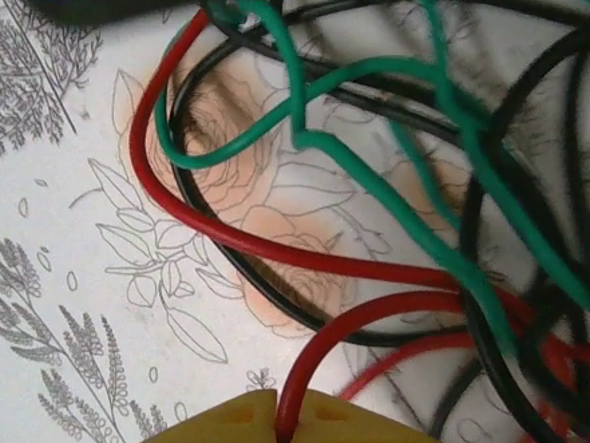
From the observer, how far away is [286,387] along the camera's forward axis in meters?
0.079

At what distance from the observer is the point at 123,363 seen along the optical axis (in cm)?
14.4

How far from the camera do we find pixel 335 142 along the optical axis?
4.33 inches

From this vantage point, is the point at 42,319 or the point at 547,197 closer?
the point at 547,197

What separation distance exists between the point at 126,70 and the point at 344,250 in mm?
71

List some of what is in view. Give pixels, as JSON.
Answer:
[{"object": "red cable", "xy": [245, 248]}, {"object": "cables", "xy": [539, 299]}]

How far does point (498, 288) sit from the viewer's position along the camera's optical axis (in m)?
0.116

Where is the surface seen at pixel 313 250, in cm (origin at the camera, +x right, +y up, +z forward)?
(0.4, -0.7, 11.7)

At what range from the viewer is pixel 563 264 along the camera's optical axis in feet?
0.356

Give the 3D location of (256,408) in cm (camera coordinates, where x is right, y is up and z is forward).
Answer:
(-0.6, -2.9, 8.2)

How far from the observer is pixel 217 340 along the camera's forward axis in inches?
5.36

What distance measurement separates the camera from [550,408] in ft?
0.377

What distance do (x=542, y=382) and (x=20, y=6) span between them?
0.153 metres

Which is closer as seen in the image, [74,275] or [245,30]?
[245,30]

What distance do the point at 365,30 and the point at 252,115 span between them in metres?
0.032

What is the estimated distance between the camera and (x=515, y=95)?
4.17 inches

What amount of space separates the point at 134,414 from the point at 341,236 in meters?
0.079
